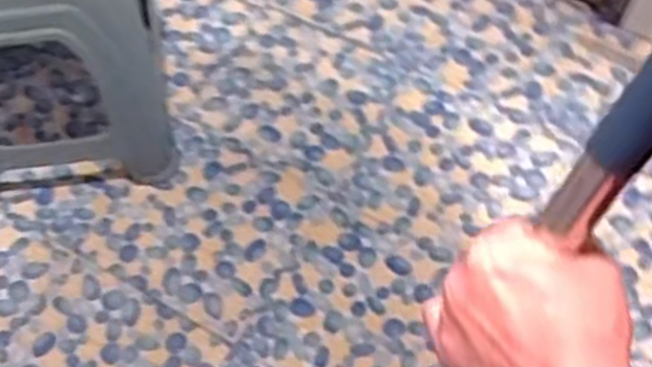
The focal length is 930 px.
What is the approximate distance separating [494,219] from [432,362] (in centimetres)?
25.4

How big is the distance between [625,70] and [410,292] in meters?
0.560

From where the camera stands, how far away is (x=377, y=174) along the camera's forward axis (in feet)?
5.049

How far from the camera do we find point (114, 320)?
138.4 centimetres

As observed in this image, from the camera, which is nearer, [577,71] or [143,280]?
[143,280]

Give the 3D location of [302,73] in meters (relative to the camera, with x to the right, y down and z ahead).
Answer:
(-0.043, -0.192, 1.632)

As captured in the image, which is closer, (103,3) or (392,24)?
(103,3)

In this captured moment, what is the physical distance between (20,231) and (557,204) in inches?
45.12

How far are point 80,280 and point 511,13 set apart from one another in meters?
0.887

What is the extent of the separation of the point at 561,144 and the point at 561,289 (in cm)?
113.0

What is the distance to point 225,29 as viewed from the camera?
66.24 inches

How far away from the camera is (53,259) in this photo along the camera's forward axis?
1.427 meters

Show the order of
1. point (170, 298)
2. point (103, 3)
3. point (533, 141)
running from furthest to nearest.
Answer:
point (533, 141) → point (170, 298) → point (103, 3)

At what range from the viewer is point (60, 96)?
1586 millimetres

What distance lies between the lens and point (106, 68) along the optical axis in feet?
4.443

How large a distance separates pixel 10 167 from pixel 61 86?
251 mm

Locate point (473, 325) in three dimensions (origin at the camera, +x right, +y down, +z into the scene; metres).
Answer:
(0.073, 0.072, 0.485)

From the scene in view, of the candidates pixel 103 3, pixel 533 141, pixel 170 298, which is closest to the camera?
pixel 103 3

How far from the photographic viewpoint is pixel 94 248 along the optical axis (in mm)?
1439

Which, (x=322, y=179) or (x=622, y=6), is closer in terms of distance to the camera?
(x=322, y=179)

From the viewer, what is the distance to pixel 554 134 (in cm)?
158.0

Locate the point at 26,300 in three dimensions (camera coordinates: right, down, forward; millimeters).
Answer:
(-464, 183, 1393)

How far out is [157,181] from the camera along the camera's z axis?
150.8cm
